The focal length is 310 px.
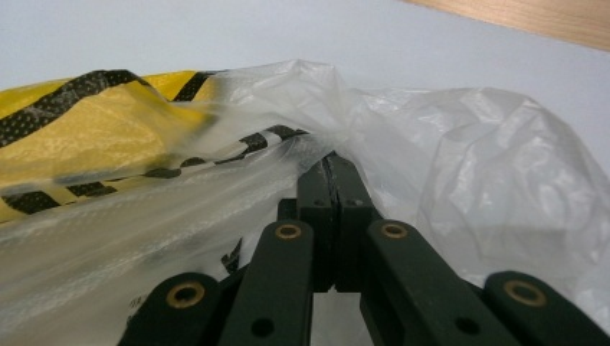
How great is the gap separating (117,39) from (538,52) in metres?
0.189

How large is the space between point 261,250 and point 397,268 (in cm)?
2.8

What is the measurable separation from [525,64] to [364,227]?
0.340 feet

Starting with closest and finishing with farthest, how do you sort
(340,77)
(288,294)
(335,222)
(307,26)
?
(288,294) → (335,222) → (340,77) → (307,26)

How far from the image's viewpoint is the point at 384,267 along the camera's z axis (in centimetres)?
6.3

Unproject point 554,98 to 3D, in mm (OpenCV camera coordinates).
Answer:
(95, -28, 118)

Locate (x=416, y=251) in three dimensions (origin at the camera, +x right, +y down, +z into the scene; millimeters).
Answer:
(24, 16, 65)

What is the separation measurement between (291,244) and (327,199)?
0.018m

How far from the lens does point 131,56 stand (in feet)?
0.479

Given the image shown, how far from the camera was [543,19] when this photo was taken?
0.507 feet

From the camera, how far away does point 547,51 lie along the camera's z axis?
0.412ft

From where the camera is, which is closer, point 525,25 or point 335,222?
point 335,222

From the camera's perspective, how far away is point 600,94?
0.383ft

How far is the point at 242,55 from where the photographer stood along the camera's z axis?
0.140 m

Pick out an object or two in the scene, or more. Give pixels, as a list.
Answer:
- bag (459,144)
- striped packet (87,123)

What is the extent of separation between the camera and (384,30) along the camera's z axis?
0.137 metres

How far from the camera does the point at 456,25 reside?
13.4 cm

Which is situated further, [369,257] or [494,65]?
[494,65]
